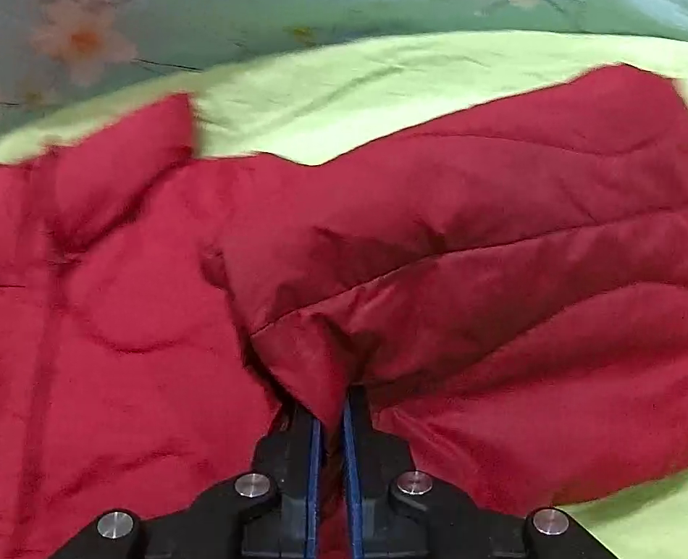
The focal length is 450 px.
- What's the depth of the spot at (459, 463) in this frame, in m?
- about 0.128 metres
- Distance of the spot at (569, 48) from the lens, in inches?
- about 12.5 inches
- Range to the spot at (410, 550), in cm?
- about 6.5 centimetres
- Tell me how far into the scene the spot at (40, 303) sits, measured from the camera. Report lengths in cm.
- about 26.2 centimetres
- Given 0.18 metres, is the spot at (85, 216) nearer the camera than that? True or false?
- false
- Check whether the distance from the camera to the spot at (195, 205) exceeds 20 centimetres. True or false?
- true
